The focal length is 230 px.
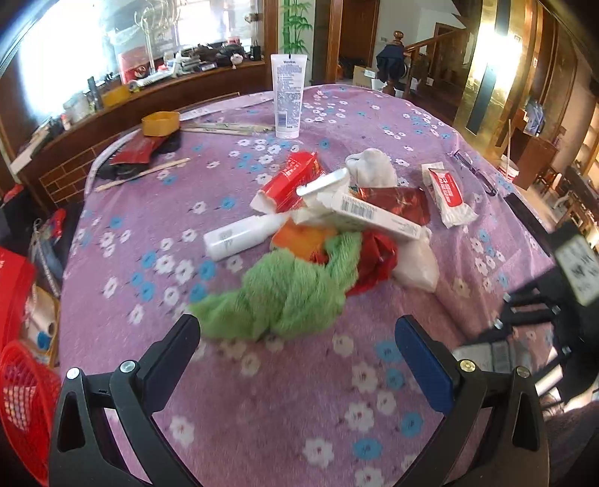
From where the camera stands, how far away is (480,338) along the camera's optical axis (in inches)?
6.12

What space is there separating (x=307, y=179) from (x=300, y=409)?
22.5 cm

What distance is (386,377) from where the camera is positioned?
164 mm

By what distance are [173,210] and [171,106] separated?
606mm

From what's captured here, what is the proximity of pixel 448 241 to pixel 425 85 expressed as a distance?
11.164 ft

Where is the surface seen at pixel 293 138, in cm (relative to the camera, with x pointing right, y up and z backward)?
(-0.8, 20.5, -39.0)

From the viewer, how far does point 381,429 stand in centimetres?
13.6

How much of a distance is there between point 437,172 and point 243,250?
28.9 cm

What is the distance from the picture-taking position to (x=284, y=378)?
0.165m

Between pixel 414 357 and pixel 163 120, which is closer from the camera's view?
pixel 414 357

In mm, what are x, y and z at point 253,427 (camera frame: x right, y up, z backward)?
(-35, -139, -139)

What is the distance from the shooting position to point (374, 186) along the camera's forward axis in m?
0.223

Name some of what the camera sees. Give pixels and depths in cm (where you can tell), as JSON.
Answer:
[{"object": "red basket", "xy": [22, 404]}, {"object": "table", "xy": [284, 412], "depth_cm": 14.8}]

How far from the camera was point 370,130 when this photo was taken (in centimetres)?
43.4

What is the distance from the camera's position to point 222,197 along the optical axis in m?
0.287

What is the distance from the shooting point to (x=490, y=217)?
0.916 ft

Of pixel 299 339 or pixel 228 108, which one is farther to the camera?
pixel 228 108

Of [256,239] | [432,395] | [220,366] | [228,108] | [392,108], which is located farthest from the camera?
[392,108]
